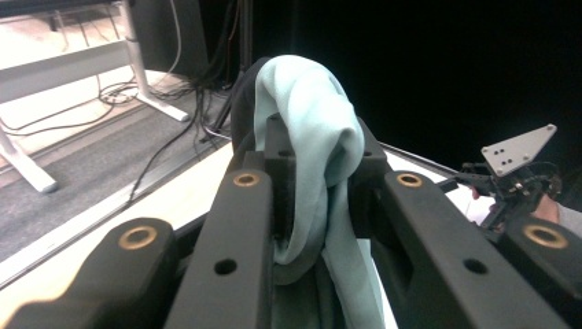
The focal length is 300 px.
- Is the point at <158, 103> nearer the camera than the point at <339, 34>, or is it the reverse?
- the point at <339, 34>
- Range to the point at <508, 103>? A rough figure will do.
- 45 inches
- What distance is there between the point at <339, 34> and the point at <290, 240>? A rough figure will do.
- 58 inches
- distance from camera to the point at <52, 273>? A rough figure will do.
- 17 inches
- How far do you reckon the point at <52, 273> is from the point at <508, 103>? A rough figure will do.
- 57 inches
